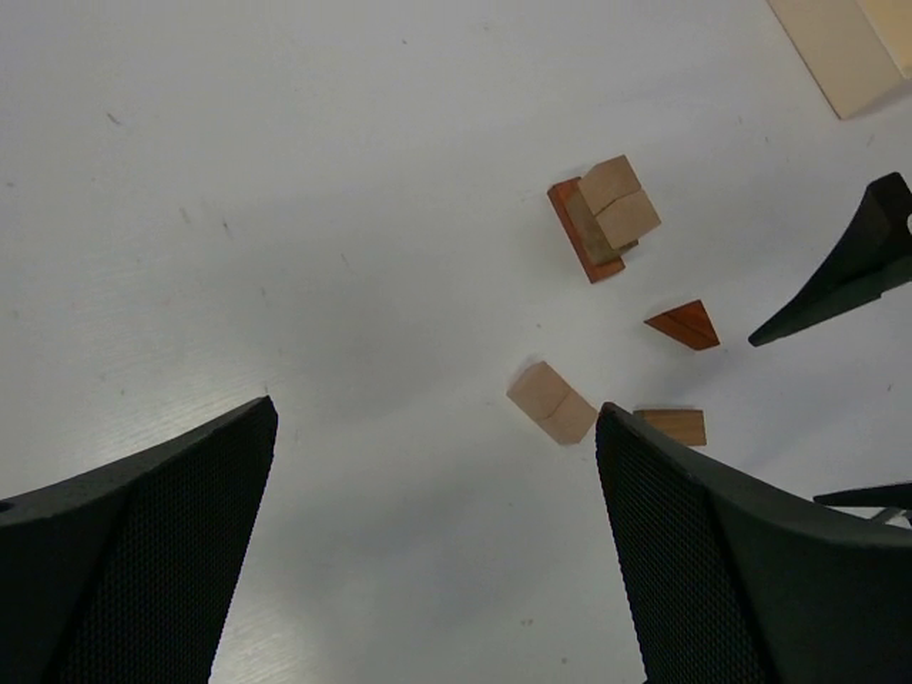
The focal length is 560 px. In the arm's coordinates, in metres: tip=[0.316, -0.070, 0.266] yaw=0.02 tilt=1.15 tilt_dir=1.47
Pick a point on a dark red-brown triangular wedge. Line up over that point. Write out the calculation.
Dark red-brown triangular wedge: pixel (683, 322)
Spot straight below the gripper: (350, 459)
Offset right in the picture: about 0.263 m
Offset up in the picture: about 0.116 m
Picture right, in the arm's axes = (cos(yaw), sin(yaw)) = (cos(0.02), sin(0.02)) = (1.000, 0.020)
Picture up, in the arm's axes = (-sin(yaw), cos(yaw)) = (-0.020, 1.000)
Move = offset right * picture right + offset up * picture up = 0.263 * (1.000, 0.020) + 0.116 * (-0.020, 1.000) = (0.261, 0.121) m
Goal = tip + move = (0.316, -0.070) + (0.261, 0.121) = (0.577, 0.051) m
Distance to move = sqrt(0.261^2 + 0.121^2) = 0.288 m
Lined up before the move (within 0.02 m)? 0.288 >= 0.02, so no
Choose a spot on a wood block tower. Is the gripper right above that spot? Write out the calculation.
Wood block tower: pixel (606, 220)
Spot straight below the gripper: (350, 459)
Offset right in the picture: about 0.178 m
Offset up in the picture: about 0.180 m
Picture right, in the arm's axes = (cos(yaw), sin(yaw)) = (cos(0.02), sin(0.02)) = (1.000, 0.020)
Picture up, in the arm's axes = (-sin(yaw), cos(yaw)) = (-0.020, 1.000)
Move = offset right * picture right + offset up * picture up = 0.178 * (1.000, 0.020) + 0.180 * (-0.020, 1.000) = (0.174, 0.184) m
Goal = tip + move = (0.316, -0.070) + (0.174, 0.184) = (0.490, 0.114) m
Distance to move = sqrt(0.174^2 + 0.184^2) = 0.253 m
Lined up (within 0.02 m)? 0.253 >= 0.02, so no
